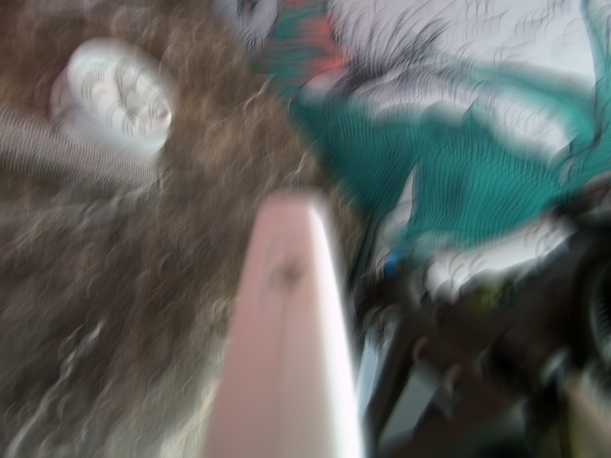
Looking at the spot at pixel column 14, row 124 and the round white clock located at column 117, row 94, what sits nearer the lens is the spot at pixel column 14, row 124.
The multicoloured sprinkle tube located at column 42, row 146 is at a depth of 0.216 m.
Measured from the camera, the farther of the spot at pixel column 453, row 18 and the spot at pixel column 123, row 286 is the spot at pixel column 453, row 18.
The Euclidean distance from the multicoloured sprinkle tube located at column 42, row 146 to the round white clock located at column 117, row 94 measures 0.095 m.
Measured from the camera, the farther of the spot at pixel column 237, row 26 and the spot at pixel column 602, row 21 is the spot at pixel column 237, row 26.
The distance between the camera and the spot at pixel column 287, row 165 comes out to 0.536 m.
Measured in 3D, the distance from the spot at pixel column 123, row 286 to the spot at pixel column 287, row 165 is 0.365 m.
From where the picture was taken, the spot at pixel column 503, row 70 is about 0.502 m away.
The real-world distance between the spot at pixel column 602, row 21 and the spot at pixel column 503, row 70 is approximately 0.131 m.
